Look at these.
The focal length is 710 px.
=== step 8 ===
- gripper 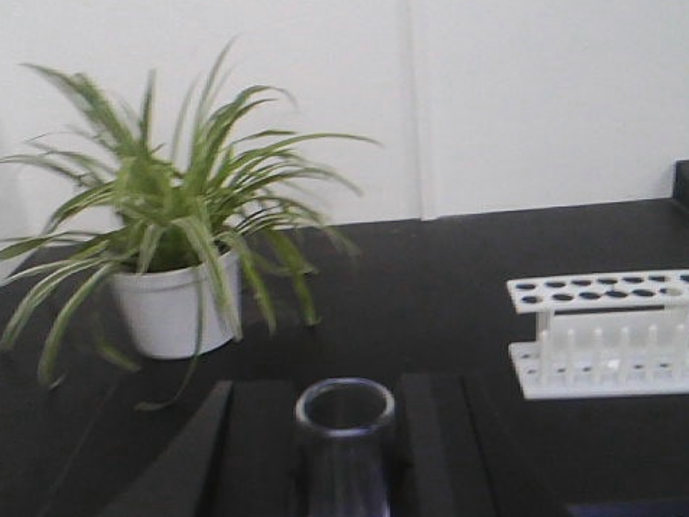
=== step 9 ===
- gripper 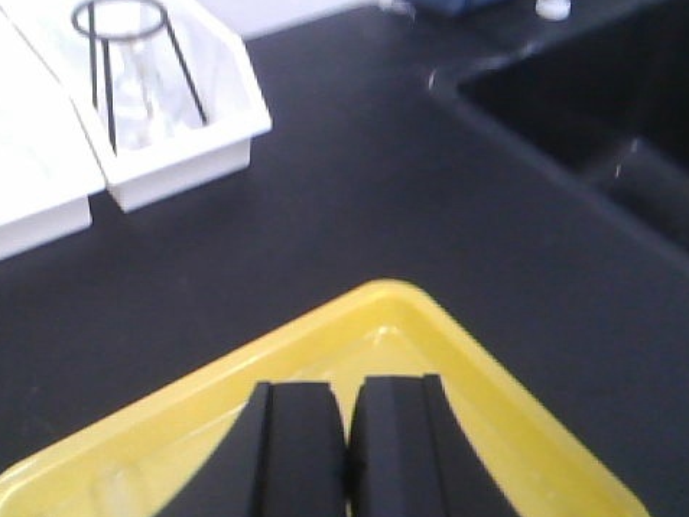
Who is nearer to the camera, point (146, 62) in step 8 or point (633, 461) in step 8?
Point (633, 461) in step 8
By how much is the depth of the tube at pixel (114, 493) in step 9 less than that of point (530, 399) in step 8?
311mm
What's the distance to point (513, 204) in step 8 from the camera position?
Roughly 1269mm
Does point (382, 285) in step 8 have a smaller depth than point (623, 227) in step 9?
Nope
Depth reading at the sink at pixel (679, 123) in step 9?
Roughly 1064mm
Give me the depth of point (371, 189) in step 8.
Roughly 1256mm
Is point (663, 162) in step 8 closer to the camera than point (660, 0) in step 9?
Nope
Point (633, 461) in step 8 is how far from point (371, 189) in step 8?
Roughly 709mm
